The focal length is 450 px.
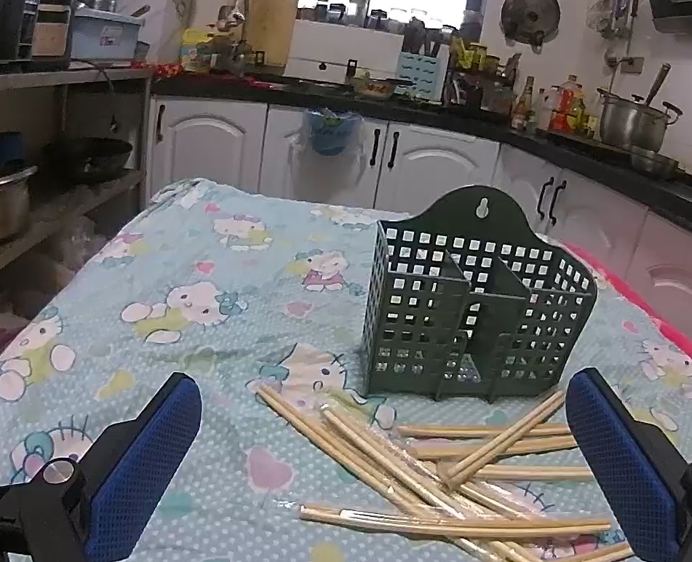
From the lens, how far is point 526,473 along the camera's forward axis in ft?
0.90

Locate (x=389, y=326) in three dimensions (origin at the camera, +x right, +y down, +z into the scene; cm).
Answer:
(3.2, 3.4, 33.0)

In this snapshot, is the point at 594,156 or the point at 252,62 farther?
the point at 252,62

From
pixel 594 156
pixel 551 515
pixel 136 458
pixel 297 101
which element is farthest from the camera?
pixel 297 101

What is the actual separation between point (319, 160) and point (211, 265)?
1.06m

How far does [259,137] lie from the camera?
1456 millimetres

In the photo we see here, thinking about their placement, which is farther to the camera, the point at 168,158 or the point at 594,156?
the point at 168,158

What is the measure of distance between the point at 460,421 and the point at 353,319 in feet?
0.54

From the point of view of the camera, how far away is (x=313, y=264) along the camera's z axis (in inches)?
22.39

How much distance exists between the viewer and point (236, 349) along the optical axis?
37.4 cm

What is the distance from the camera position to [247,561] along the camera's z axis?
20.1 cm

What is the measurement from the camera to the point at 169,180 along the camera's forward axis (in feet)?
4.92

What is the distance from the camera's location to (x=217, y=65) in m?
1.75

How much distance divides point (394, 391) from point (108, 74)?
1.18 metres

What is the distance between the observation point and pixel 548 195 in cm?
115.4

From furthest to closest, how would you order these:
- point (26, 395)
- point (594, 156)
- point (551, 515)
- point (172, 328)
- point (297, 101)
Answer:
point (297, 101)
point (594, 156)
point (172, 328)
point (26, 395)
point (551, 515)

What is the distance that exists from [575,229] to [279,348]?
906 mm

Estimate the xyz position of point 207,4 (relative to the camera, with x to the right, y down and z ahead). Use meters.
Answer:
(-0.661, -1.251, 1.702)

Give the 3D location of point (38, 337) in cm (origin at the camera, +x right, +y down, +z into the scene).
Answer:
(-27.5, 5.3, 33.0)

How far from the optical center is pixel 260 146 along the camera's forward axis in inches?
57.82

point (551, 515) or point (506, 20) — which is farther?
point (506, 20)

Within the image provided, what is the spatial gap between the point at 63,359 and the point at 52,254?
90.9cm

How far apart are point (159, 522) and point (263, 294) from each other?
294mm
